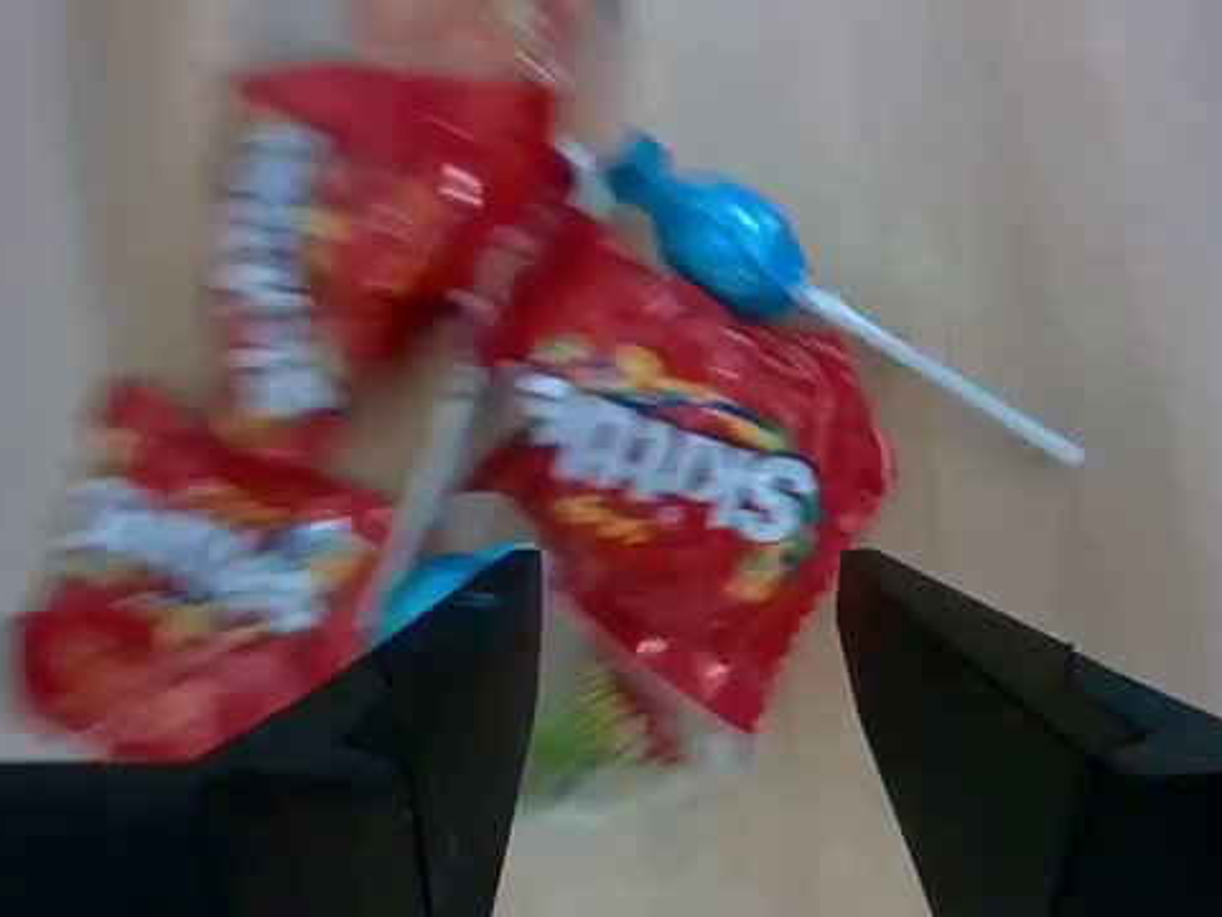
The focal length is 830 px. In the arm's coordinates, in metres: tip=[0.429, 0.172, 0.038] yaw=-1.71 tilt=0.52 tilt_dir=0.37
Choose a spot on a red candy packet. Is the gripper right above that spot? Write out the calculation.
Red candy packet: at (696, 469)
Where the gripper would land: (743, 579)
Gap right in the picture ≈ -0.006 m
Gap up in the picture ≈ 0.017 m
Picture right, in the arm's axes = (cos(yaw), sin(yaw)) = (cos(-1.71), sin(-1.71)) = (-0.139, -0.990)
Picture up, in the arm's axes = (-sin(yaw), cos(yaw)) = (0.990, -0.139)
Move = gap right × picture right + gap up × picture up = -0.006 × (-0.139, -0.990) + 0.017 × (0.990, -0.139) = (0.018, 0.004) m
Target = tip + move = (0.429, 0.172) + (0.018, 0.004) = (0.447, 0.176) m
Distance to move = √(0.018² + 0.004²) = 0.018 m
Lined up (within 0.02 m)? 0.018 < 0.02, so yes
